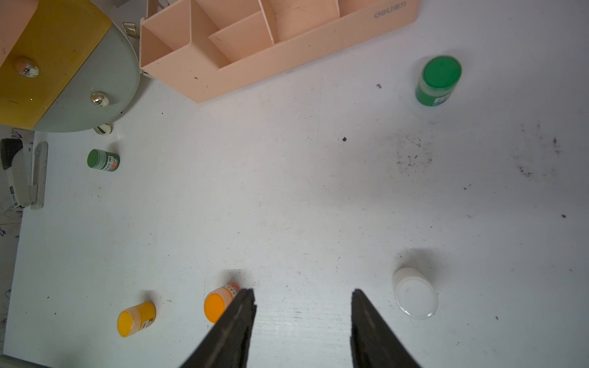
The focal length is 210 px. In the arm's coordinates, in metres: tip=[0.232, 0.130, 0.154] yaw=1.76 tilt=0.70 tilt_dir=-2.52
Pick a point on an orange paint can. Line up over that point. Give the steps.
Orange paint can: at (214, 305)
Where the gripper would land: (342, 252)
Gap right in the picture ~ -0.144 m
Gap up in the picture ~ -0.060 m
Picture right, in the arm's axes = (cos(yaw), sin(yaw)) = (cos(1.76), sin(1.76)) = (-0.188, 0.982)
Picture up, in the arm's axes = (-sin(yaw), cos(yaw)) = (-0.982, -0.188)
Move = gap right * picture right + gap up * picture up = -0.144 * (-0.188, 0.982) + (-0.060) * (-0.982, -0.188) = (0.086, -0.130) m
Target = tip + move = (0.232, 0.130) + (0.086, -0.130) = (0.318, 0.000) m
Distance to move = sqrt(0.086**2 + (-0.130)**2) = 0.156 m
Lined up already (within 0.02 m)? 0.156 >= 0.02, so no
